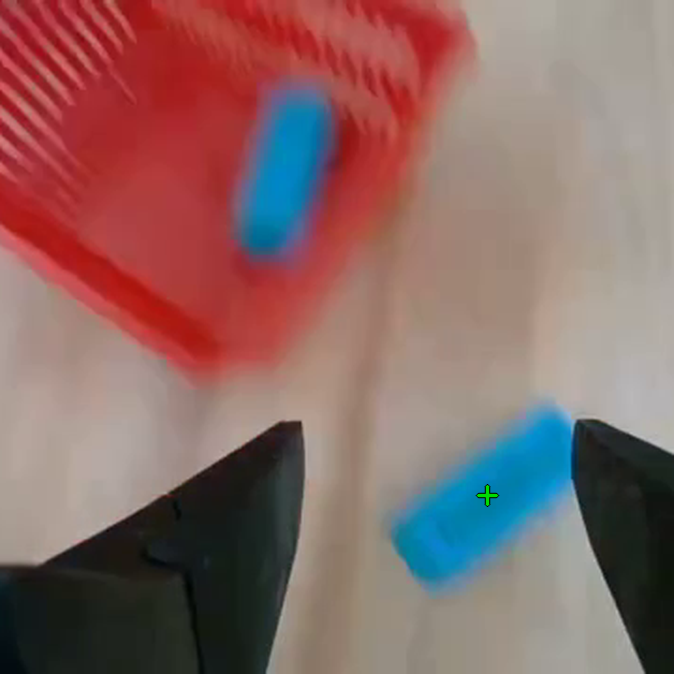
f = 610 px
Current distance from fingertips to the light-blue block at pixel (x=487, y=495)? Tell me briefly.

Close to 6.4 centimeters.

